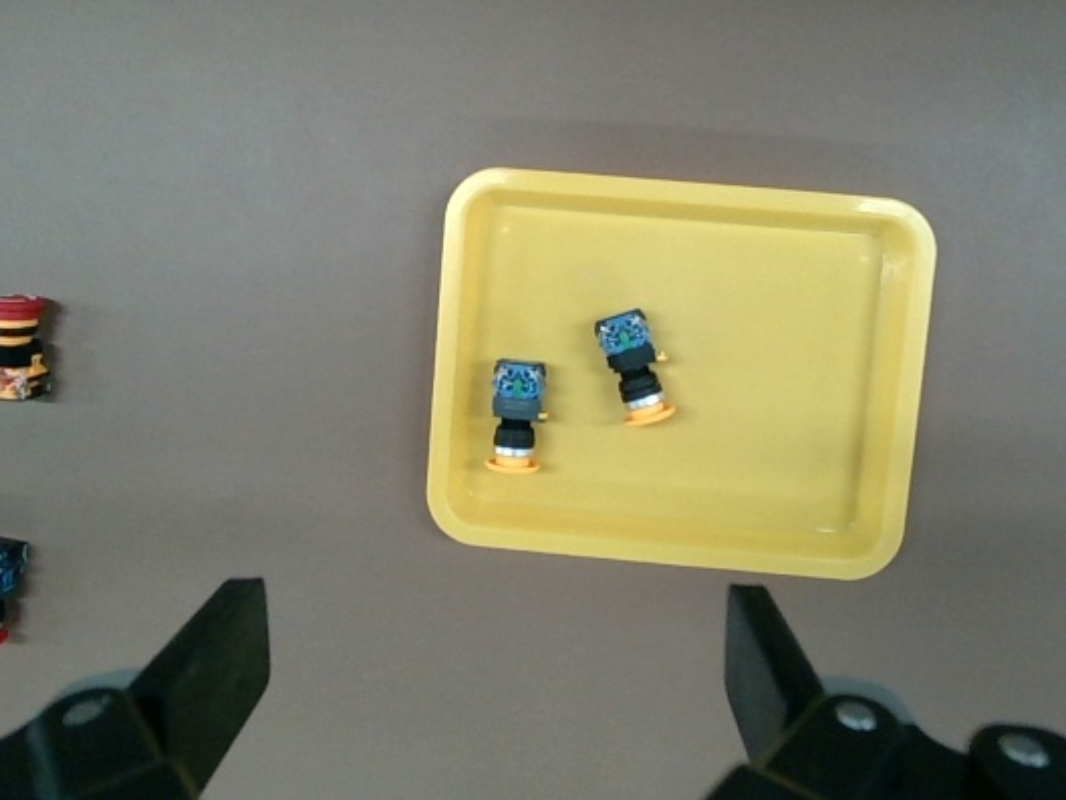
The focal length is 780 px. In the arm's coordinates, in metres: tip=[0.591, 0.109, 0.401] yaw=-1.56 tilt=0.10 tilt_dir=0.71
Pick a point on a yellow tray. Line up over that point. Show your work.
Yellow tray: pixel (782, 297)
Where the gripper would land: (574, 380)
Offset right in the picture ≈ 0.150 m
Offset up in the picture ≈ 0.058 m
Picture right, in the arm's axes = (cos(yaw), sin(yaw)) = (cos(-1.56), sin(-1.56)) = (0.011, -1.000)
Picture up, in the arm's axes = (-sin(yaw), cos(yaw)) = (1.000, 0.011)
Move = offset right × picture right + offset up × picture up = 0.150 × (0.011, -1.000) + 0.058 × (1.000, 0.011) = (0.060, -0.149) m
Target = tip + move = (0.591, 0.109) + (0.060, -0.149) = (0.651, -0.040) m
Distance to move = √(0.060² + (-0.149)²) = 0.161 m
Already lined up (within 0.02 m)? 0.161 ≥ 0.02, so no
